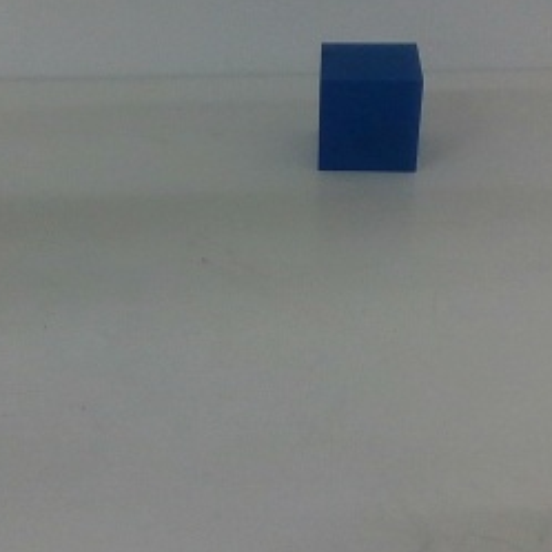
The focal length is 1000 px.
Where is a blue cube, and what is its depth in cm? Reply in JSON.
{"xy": [371, 74], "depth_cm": 49.4}
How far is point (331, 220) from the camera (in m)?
0.48
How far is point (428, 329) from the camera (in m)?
0.40
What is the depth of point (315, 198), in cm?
49.7
